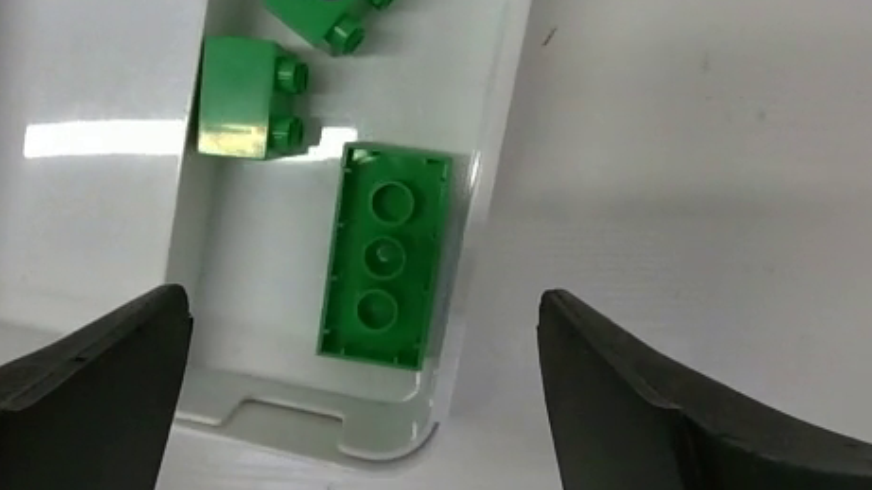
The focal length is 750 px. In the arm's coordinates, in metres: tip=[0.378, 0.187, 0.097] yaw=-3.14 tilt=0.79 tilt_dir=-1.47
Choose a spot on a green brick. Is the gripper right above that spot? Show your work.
Green brick: pixel (392, 212)
Going straight down, the gripper lands at: (393, 258)
Gap right in the image ≈ 0.000 m
Gap up in the image ≈ 0.014 m
Image right, in the arm's axes = (cos(yaw), sin(yaw)) = (cos(-3.14), sin(-3.14)) = (-1.000, -0.002)
Image up, in the arm's axes = (-sin(yaw), cos(yaw)) = (0.002, -1.000)
Move = gap right × image right + gap up × image up = 0.000 × (-1.000, -0.002) + 0.014 × (0.002, -1.000) = (0.000, -0.014) m
Target = tip + move = (0.378, 0.187) + (0.000, -0.014) = (0.378, 0.173) m
Distance to move = √(0.000² + (-0.014)²) = 0.014 m
Lined up (within 0.02 m)? 0.014 < 0.02, so yes
